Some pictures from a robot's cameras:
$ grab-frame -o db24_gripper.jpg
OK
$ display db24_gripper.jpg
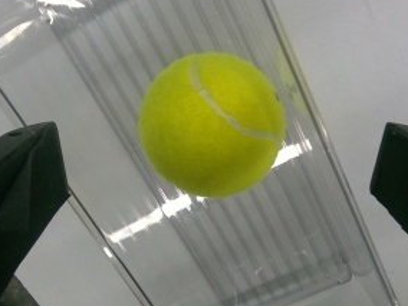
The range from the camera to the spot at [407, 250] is 21 centimetres.
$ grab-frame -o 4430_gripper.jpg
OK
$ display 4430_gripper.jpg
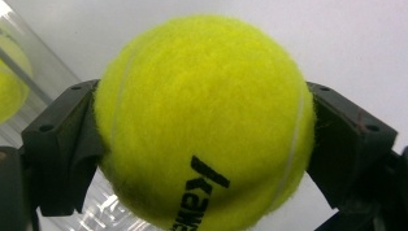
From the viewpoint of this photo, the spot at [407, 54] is 23 centimetres away.
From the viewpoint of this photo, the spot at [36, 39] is 18 centimetres away.
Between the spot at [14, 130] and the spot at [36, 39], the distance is 7 centimetres.
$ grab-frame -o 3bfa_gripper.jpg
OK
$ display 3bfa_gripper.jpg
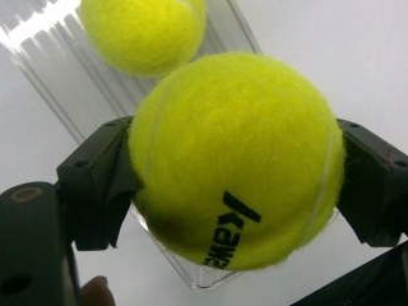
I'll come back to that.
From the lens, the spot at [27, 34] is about 19 centimetres away.
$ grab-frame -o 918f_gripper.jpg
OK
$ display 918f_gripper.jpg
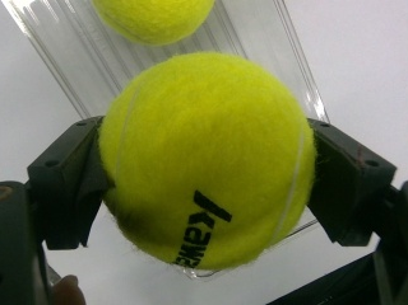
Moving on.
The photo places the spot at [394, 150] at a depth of 23 centimetres.
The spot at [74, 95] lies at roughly 18 centimetres from the camera.
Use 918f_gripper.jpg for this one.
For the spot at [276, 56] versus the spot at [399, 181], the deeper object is the spot at [399, 181].
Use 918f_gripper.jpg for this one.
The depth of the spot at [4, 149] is 19 centimetres.
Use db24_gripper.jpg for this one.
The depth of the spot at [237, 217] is 20 centimetres.
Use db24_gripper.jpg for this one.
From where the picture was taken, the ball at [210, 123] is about 12 centimetres away.
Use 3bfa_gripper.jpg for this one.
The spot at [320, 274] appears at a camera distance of 26 centimetres.
